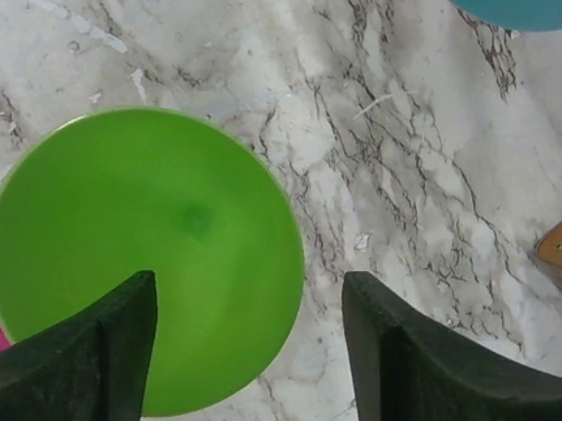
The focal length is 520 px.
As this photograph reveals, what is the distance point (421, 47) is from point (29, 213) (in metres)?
0.237

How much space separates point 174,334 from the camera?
0.140 meters

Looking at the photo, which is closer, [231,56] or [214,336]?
[214,336]

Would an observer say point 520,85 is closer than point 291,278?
No

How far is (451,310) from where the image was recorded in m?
0.310

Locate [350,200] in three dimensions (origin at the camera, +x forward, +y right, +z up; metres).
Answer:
(0.301, 0.040, 0.006)

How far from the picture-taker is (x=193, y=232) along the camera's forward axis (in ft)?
0.449

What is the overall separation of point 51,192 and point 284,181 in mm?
178

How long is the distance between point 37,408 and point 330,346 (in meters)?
0.254

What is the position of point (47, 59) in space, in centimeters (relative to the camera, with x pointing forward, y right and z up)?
(28.6, -13.1, 8.5)

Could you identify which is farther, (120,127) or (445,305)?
(445,305)

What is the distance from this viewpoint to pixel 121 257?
13.7cm

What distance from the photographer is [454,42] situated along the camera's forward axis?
29.4cm

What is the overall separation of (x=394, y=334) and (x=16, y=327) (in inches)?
3.93

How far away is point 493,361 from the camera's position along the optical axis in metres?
0.082

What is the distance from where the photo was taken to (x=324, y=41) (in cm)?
29.1

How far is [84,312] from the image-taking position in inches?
4.28

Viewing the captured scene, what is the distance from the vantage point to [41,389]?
73 millimetres

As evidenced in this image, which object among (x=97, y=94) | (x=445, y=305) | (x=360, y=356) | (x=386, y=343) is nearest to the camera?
(x=386, y=343)

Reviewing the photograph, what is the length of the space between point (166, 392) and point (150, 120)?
0.073 m

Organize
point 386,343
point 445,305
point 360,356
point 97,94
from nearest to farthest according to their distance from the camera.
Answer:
point 386,343 < point 360,356 < point 97,94 < point 445,305

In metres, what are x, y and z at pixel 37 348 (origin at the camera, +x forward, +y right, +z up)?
(0.089, -0.043, -0.024)

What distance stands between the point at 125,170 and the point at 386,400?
0.085 metres
